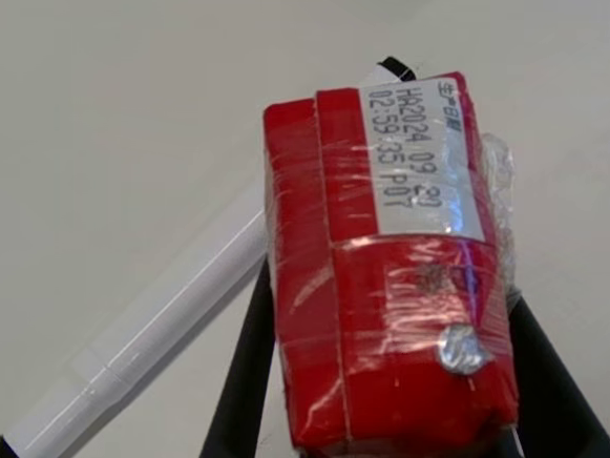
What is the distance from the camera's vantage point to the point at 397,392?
7.3 centimetres

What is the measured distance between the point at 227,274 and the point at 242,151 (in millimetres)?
43

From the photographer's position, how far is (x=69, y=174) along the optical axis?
0.690 feet

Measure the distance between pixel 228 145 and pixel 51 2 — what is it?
0.284 feet

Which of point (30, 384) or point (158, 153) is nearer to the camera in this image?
point (30, 384)

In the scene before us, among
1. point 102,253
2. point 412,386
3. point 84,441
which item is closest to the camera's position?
point 412,386

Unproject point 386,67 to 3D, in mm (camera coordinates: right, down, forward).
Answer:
(23, -45, 195)

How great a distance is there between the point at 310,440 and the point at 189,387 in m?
0.111

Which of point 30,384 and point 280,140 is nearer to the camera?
point 280,140

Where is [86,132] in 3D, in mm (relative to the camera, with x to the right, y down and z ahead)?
(-67, -29, 215)

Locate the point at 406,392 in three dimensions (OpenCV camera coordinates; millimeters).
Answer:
(11, 18, 73)

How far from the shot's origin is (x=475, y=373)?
74mm

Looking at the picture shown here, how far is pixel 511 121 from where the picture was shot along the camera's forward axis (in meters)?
0.196

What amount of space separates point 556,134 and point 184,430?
0.131 meters

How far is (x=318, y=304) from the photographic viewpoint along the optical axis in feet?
0.261

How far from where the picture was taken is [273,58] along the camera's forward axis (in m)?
0.216

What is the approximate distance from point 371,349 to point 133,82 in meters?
0.168

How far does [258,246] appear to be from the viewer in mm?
182

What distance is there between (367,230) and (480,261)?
0.014m

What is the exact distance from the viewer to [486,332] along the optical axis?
0.076 metres

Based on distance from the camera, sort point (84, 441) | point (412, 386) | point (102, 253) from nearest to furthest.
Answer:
point (412, 386), point (84, 441), point (102, 253)

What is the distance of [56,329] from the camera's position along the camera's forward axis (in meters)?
0.191
